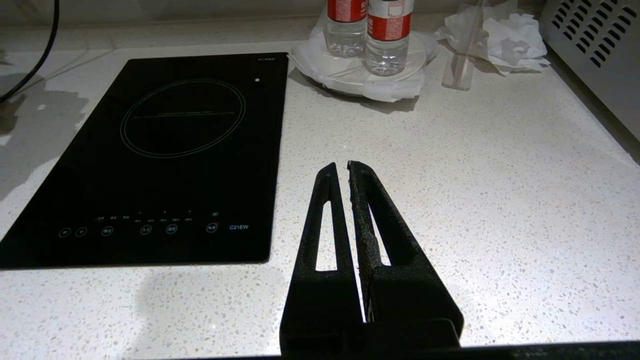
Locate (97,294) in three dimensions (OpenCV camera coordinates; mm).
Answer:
(-228, 115, 324)

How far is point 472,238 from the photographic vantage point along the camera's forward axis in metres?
0.35

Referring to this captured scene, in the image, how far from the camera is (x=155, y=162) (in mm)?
435

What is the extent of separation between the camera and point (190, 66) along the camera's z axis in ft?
1.92

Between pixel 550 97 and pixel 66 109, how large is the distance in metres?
0.78

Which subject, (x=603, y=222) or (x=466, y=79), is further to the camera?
(x=466, y=79)

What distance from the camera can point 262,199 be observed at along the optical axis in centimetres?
38.9

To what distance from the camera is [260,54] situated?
0.60 m

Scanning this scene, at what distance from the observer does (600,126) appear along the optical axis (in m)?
0.46

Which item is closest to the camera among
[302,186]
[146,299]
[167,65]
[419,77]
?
[146,299]

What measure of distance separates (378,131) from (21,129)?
1.797 feet

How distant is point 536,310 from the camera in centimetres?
30.1

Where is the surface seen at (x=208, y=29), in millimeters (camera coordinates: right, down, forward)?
(-224, -297, 628)

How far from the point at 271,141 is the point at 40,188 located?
0.30 metres

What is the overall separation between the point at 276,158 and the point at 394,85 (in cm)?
20.4

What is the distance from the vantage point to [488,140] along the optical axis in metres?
0.45

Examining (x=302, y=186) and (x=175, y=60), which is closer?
(x=302, y=186)

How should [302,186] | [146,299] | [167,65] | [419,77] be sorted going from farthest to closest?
[167,65] → [419,77] → [302,186] → [146,299]

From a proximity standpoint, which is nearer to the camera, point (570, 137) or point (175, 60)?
point (570, 137)

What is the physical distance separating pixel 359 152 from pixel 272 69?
247 mm

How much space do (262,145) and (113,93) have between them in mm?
304

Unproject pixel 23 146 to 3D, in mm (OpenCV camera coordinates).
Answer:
(-440, -51, 471)

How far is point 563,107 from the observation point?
489mm
